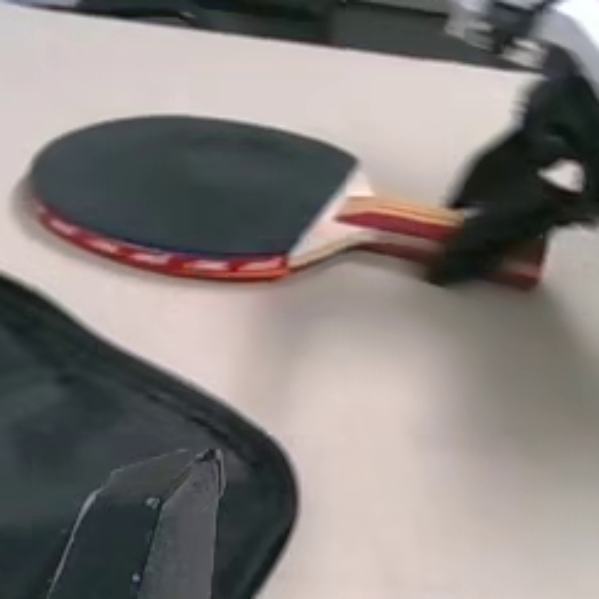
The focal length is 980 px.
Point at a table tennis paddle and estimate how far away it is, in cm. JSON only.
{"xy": [185, 197], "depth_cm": 46.2}
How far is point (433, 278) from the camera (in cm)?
43.8
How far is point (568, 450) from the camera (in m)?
0.35
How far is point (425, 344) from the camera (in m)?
0.40
